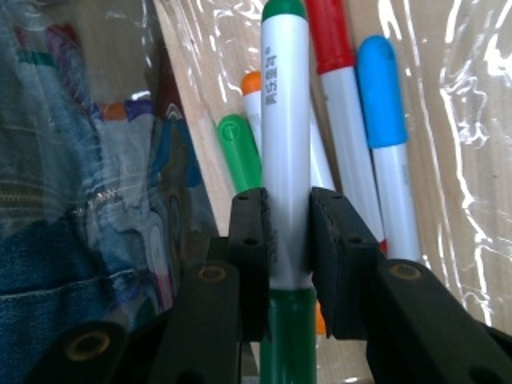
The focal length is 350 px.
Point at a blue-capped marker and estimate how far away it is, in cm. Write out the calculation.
Position in the image: (376, 60)
Endpoints: (373, 151), (405, 146)
Span in the image = √((405 - 373)² + (151 - 146)²) = 32 px
Actual span ≈ 1.4 cm
Distance from the camera = focal length · actual span / span in the image = 350 · 1.4 / 32 = 15.3 cm
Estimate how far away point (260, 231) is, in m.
0.084
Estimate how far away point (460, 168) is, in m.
0.162
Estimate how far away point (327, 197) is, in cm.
10.4
